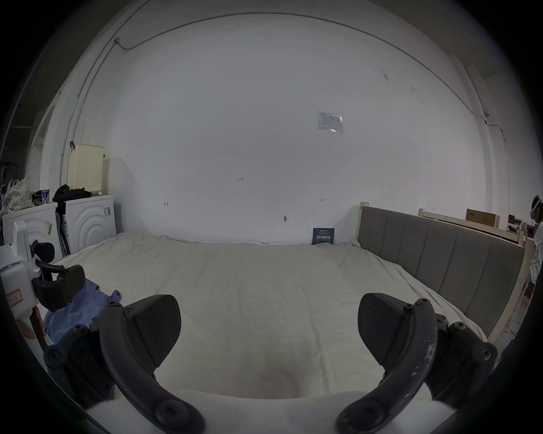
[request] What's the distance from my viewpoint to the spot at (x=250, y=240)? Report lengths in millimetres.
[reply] It's 1189 millimetres away.
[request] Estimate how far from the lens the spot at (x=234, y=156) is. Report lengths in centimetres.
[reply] About 109.8 centimetres.
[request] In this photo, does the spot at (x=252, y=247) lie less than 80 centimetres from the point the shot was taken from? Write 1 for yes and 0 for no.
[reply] 0
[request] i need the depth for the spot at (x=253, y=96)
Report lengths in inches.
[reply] That's 40.2 inches.
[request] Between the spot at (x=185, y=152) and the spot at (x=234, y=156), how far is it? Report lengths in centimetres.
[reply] approx 41.4 centimetres
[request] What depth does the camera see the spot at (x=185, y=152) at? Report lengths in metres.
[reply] It's about 1.078 metres away.
